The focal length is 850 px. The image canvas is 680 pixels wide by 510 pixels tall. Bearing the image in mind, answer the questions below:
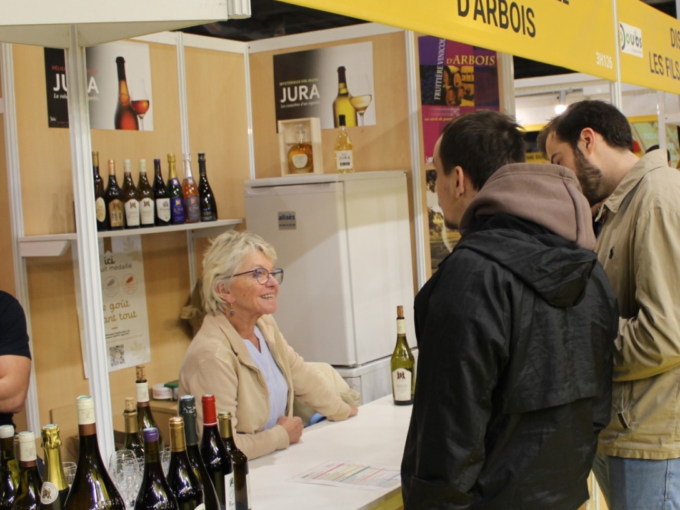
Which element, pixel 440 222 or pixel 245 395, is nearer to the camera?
pixel 245 395

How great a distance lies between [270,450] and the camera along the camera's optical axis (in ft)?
7.98

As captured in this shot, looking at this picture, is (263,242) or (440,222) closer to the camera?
(263,242)

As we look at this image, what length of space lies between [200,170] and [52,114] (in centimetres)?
78

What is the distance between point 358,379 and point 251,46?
1838 mm

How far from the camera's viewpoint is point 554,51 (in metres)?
3.12

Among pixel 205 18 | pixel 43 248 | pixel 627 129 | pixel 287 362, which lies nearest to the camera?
pixel 205 18

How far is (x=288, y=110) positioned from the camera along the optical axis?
4.35 meters

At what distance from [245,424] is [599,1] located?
236 centimetres

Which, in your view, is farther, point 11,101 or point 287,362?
point 11,101

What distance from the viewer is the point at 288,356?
2814 millimetres

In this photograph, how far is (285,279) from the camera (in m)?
3.92

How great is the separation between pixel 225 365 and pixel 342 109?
81.5 inches

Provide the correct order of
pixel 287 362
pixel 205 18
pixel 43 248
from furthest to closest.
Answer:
1. pixel 43 248
2. pixel 287 362
3. pixel 205 18

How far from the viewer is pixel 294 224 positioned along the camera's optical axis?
3.89m

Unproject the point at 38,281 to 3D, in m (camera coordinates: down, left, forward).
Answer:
(0.11, 1.28, 3.81)

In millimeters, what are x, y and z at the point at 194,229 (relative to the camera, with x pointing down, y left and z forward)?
(-126, 693, 4190)

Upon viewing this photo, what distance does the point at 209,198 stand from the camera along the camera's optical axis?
14.0 feet

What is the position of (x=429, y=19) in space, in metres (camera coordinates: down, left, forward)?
(-0.66, -0.25, 2.36)

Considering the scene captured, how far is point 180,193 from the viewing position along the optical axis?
4172mm

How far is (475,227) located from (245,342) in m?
1.05

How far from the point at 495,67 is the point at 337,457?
2548mm

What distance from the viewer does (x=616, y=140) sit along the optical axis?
2.31m
